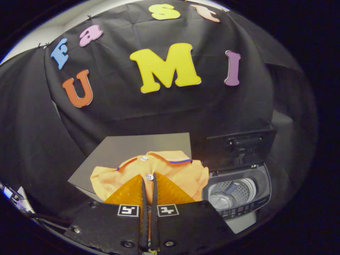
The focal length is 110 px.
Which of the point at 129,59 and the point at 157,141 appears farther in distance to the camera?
the point at 129,59

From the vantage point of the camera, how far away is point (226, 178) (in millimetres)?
428

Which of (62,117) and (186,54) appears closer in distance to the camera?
(186,54)

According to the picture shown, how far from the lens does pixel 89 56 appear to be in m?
0.448

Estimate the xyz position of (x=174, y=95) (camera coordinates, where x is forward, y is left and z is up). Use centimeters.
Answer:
(66.2, -3.1, 22.2)

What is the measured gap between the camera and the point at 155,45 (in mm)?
466

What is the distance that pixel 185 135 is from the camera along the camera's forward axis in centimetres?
42.7

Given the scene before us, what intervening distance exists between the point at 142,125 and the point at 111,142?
14.68 inches

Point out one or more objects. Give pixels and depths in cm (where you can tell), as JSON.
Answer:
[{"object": "washing machine", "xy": [238, 193]}, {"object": "grey board", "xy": [133, 147], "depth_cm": 37.4}]

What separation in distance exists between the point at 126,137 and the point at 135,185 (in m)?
0.366

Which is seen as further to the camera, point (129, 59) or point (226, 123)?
point (226, 123)

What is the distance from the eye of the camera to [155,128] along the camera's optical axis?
787mm

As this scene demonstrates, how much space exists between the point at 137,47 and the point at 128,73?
0.202 m

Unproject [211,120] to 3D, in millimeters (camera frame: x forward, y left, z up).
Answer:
(781, -298, 56)

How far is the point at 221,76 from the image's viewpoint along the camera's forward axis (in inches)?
23.54

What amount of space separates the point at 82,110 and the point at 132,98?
1.408 ft

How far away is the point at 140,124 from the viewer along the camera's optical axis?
2.495 ft

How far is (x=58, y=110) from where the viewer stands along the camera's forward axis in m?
0.604
